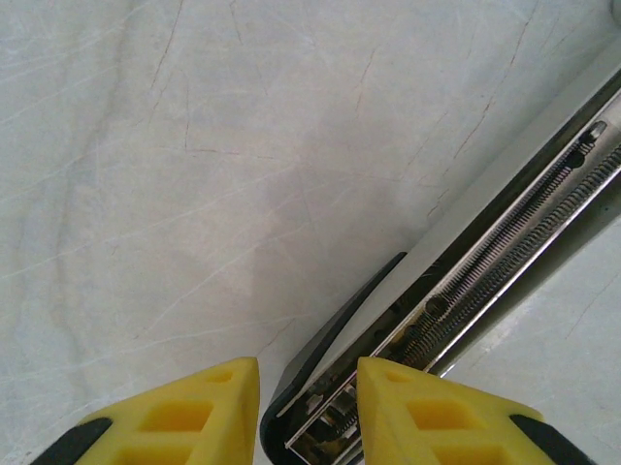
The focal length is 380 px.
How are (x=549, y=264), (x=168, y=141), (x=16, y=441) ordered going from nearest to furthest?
1. (x=549, y=264)
2. (x=168, y=141)
3. (x=16, y=441)

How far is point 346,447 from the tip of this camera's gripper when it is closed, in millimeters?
23

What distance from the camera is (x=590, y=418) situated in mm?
117

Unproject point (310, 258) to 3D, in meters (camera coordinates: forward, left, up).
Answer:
(0.117, -0.002, -0.007)

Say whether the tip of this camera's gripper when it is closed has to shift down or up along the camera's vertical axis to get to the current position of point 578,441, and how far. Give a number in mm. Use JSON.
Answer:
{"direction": "down", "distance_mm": 30}

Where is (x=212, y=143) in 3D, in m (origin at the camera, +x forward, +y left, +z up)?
(0.114, 0.028, 0.027)

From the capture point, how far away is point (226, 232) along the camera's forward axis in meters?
0.118

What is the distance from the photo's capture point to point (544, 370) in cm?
11.6

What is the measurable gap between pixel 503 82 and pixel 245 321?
103mm

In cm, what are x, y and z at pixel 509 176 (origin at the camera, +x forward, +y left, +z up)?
(9.0, -4.9, 1.4)

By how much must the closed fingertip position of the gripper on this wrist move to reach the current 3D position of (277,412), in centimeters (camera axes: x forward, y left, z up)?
(0.6, 0.8, -1.1)

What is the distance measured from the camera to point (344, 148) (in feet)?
0.360

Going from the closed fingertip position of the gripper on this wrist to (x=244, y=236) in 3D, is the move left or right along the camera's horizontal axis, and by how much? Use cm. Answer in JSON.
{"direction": "left", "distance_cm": 2.0}

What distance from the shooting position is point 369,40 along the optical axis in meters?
0.104

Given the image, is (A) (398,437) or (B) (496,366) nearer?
(A) (398,437)

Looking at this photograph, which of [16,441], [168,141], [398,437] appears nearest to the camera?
[398,437]

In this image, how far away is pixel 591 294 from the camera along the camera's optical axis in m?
0.110

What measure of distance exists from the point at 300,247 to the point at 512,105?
0.071 m

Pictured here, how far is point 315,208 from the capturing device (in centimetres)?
11.4

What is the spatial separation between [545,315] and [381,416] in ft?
0.244

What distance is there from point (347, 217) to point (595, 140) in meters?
0.062

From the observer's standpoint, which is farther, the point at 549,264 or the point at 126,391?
the point at 126,391

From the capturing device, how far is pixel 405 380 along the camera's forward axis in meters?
0.077

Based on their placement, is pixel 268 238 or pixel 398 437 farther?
pixel 268 238

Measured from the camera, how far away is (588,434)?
0.388 ft

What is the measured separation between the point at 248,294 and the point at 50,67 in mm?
92
